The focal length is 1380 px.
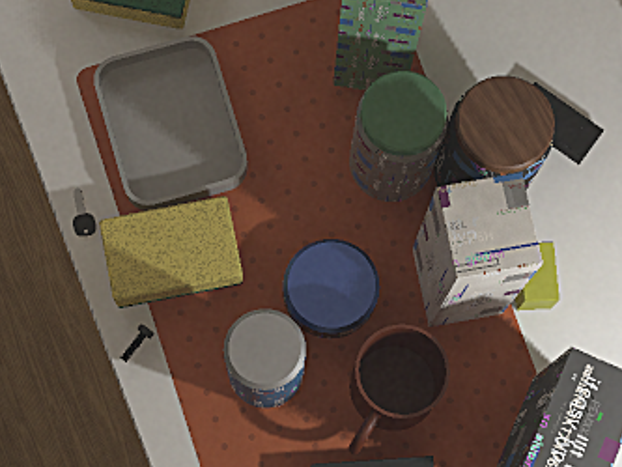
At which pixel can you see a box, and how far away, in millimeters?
(475,249), 1047 millimeters

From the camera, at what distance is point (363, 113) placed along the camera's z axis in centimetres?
112.9

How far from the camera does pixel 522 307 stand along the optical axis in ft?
4.013

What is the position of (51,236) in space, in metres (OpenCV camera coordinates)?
(-0.381, 0.004, 2.027)

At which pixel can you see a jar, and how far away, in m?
(495, 133), 1.129 m

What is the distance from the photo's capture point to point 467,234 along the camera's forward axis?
1.050 m

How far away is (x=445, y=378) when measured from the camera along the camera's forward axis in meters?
1.129

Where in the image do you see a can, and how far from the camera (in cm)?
[266, 357], 109.9 cm

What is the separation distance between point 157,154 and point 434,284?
0.290 m

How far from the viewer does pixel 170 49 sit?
4.201ft

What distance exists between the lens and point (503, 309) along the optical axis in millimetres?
1214

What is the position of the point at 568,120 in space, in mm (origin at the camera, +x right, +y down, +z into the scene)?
(236, -103, 1263)

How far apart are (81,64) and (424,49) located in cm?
32.1

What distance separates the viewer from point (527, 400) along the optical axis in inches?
46.80

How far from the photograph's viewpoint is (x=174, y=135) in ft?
4.164
